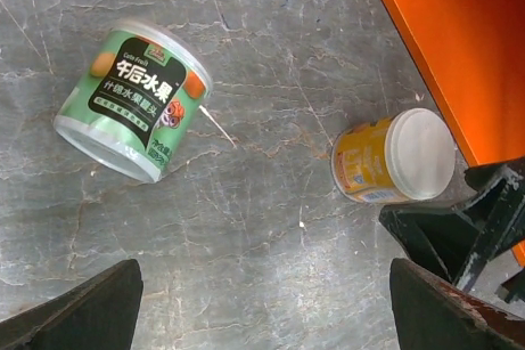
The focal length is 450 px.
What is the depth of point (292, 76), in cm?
35.4
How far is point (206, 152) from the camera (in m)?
0.32
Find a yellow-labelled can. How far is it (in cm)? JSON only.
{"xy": [395, 156], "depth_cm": 31.0}
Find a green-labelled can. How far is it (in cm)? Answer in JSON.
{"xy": [134, 99], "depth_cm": 22.7}
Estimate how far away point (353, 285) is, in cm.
37.8
